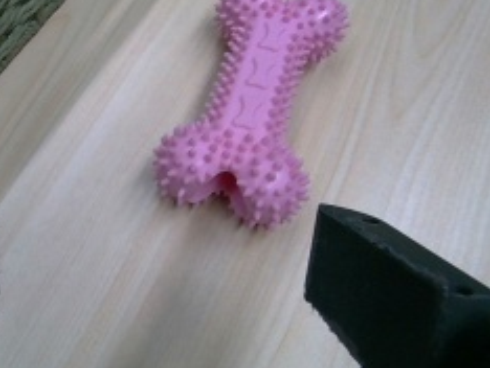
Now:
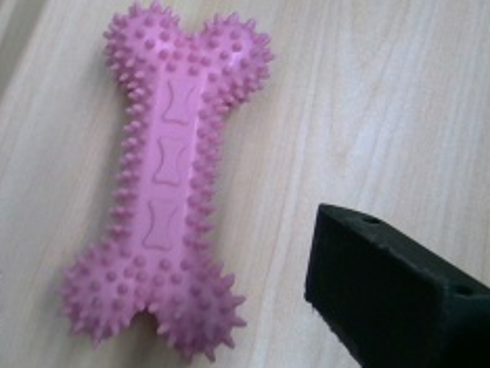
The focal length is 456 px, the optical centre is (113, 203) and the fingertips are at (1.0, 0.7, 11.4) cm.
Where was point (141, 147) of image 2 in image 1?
[239, 61]
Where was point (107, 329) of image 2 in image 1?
[190, 187]
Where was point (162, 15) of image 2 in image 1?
out of view
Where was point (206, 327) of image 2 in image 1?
[275, 192]
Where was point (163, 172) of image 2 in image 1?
[254, 78]
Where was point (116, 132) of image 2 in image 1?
[212, 71]
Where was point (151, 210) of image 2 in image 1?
[242, 102]
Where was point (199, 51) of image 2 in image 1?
[292, 7]
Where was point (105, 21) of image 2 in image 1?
out of view
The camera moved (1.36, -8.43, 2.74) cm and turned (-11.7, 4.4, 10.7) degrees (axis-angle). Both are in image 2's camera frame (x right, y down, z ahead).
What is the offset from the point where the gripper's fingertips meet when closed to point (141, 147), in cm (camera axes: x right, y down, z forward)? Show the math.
In image 1: (239, 61)
Lens distortion: small
Without the rotation = (239, 61) rotated by (11.7, -4.4, -10.7) degrees = (173, -66)
Shift in y = -66 − 147 = -213 px
Pixels from centre = -66 − 203 = -269 px
Depth = (focal length × move down − pixels from centre × move ahead) / shift = (456 × (-8.43) − (-269) × 2.74) / (-213) = (-3844.08 − (-737.06)) / (-213) = -3107.02 / (-213) = 14.6 cm
Right of the camera = (x − centre x) × depth / focal length = (141 − 113) × 14.6 / 456 = 0.9 cm
Down from the camera = (y − centre y) × depth / focal length = (147 − 203) × 14.6 / 456 = -1.8 cm
Offset = (right, down, depth) − fingertips = (0.9, -1.8, 14.6) − (1.0, 0.7, 11.4) = (-0.1, -2.5, 3.2) cm
Would the fingertips close on that exact spot? no
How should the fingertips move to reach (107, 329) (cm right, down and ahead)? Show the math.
In image 1: (190, 187)
Lens distortion: small
Without the rotation = (190, 187) rotated by (11.7, -4.4, -10.7) degrees = (143, 82)
Shift in y = 82 − 329 = -247 px
Pixels from centre = 82 − 203 = -121 px
Depth = (focal length × move down − pixels from centre × move ahead) / shift = (456 × (-8.43) − (-121) × 2.74) / (-247) = (-3844.08 − (-331.54)) / (-247) = -3512.54 / (-247) = 14.2 cm
Right of the camera = (x − centre x) × depth / focal length = (107 − 113) × 14.2 / 456 = -0.2 cm
Down from the camera = (y − centre y) × depth / focal length = (329 − 203) × 14.2 / 456 = 3.9 cm
Offset = (right, down, depth) − fingertips = (-0.2, 3.9, 14.2) − (1.0, 0.7, 11.4) = (-1.2, 3.2, 2.8) cm
Would the fingertips close on that exact spot? no
